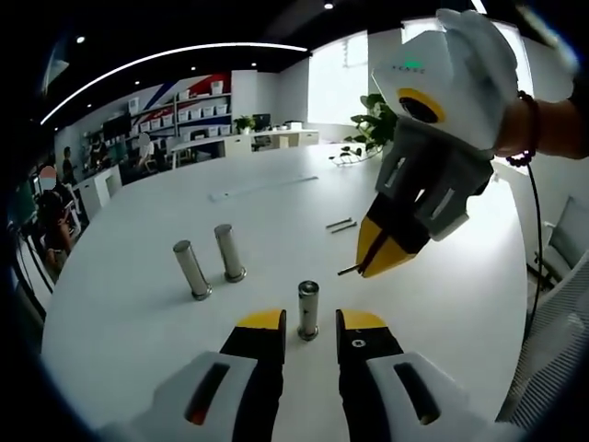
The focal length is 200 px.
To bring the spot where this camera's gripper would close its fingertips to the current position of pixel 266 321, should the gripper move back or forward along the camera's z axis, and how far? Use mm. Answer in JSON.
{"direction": "back", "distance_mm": 31}

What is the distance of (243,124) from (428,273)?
3414 millimetres

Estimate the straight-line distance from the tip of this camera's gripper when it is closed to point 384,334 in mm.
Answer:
54

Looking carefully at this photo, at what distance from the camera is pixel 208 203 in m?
0.39

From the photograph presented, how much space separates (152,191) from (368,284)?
675mm

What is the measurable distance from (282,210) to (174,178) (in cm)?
56.7

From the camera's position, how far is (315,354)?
13.3 cm

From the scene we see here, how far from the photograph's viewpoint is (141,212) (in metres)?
0.36

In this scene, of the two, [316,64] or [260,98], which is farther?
[260,98]

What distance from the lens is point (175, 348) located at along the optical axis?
0.12 metres

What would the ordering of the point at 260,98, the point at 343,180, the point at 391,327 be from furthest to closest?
the point at 260,98 → the point at 343,180 → the point at 391,327

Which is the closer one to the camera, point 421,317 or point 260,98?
point 421,317

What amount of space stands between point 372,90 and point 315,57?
6.908 ft

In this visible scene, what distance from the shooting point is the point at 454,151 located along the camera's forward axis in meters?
0.09

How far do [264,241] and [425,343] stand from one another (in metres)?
0.24

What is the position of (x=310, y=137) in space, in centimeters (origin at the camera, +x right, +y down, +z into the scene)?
(7.7, -150.5, 316.2)

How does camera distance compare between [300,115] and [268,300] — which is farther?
[300,115]

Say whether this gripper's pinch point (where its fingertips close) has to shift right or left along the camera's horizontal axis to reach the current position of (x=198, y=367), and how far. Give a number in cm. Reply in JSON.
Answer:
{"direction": "left", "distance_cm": 4.0}

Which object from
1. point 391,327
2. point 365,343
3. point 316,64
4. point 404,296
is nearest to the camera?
point 365,343

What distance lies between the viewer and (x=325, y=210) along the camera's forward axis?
0.36 m

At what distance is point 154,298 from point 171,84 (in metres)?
5.82

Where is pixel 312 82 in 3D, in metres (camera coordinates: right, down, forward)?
(0.140, -3.162, 3.513)

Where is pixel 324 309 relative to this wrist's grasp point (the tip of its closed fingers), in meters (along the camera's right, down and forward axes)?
(0.014, 0.024, 0.058)

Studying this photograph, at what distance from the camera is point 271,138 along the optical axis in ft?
12.06

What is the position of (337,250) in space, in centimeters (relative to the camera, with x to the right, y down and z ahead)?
(4.2, 3.6, 25.6)

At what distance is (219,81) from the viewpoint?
3.65 metres

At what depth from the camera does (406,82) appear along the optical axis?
0.06 metres
